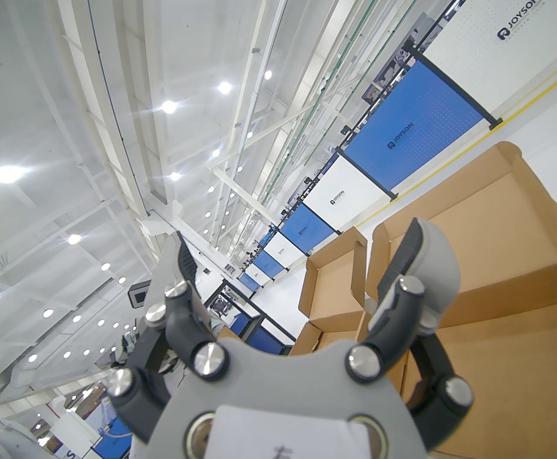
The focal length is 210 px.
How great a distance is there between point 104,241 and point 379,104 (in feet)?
19.204

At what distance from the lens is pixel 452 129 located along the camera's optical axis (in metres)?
2.209

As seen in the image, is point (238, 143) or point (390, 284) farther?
point (238, 143)

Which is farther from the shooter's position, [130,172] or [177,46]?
[130,172]

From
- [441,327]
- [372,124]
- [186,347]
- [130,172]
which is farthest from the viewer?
[130,172]

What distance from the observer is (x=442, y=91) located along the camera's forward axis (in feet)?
6.680

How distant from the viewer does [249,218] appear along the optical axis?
19.481 ft

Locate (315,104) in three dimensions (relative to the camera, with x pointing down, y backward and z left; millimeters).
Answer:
(-2927, -5423, -836)

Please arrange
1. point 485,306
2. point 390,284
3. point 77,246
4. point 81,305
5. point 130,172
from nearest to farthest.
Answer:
point 390,284 → point 485,306 → point 130,172 → point 77,246 → point 81,305

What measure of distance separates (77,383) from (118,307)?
7.292ft

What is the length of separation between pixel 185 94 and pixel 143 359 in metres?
4.507

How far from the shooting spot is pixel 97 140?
2.969 metres

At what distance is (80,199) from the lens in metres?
3.420

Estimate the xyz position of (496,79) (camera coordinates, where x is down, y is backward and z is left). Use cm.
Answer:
(-120.4, -170.4, -187.4)

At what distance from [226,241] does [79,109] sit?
483.8 centimetres

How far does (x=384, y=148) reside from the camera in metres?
2.833

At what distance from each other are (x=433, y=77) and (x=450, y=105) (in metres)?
0.341

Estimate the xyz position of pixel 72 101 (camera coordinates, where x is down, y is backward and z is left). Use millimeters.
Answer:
(-1541, -2551, 2889)

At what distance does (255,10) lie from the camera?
3510mm

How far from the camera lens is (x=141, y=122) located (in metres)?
3.506

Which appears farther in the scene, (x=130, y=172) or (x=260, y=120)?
(x=260, y=120)

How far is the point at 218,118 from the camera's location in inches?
183.41

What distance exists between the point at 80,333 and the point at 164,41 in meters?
7.150
